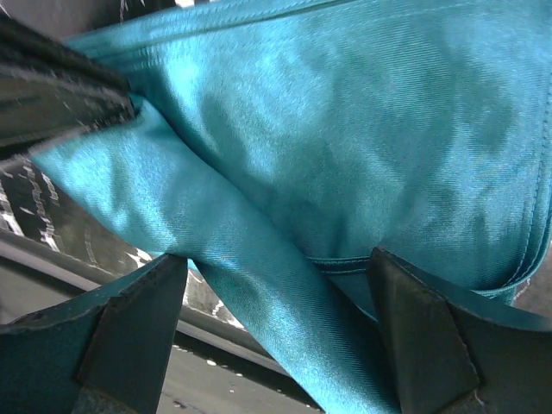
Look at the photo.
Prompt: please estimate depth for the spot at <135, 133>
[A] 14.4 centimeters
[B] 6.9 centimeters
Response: A

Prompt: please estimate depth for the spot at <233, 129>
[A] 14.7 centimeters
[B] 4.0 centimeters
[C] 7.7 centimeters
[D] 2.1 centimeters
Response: A

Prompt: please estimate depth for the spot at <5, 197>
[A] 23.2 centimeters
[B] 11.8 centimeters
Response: A

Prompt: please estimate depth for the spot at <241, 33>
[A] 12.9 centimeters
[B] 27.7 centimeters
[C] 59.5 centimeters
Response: A

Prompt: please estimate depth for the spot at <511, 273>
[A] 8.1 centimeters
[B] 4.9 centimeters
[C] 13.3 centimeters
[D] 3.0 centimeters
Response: C

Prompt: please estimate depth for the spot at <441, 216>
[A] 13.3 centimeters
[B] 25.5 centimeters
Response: A

